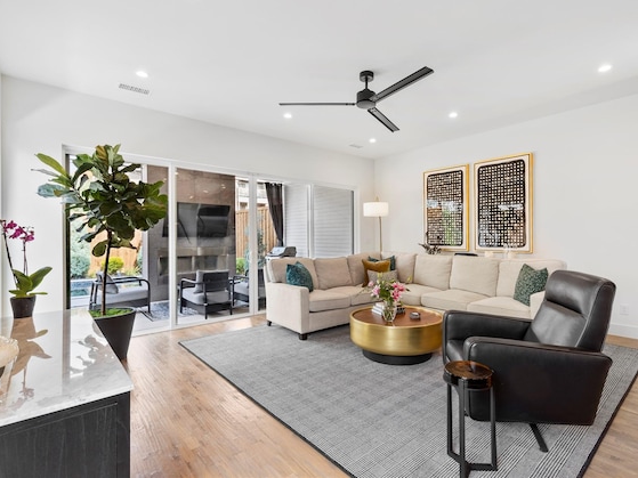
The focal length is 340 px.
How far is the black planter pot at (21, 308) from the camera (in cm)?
221.9
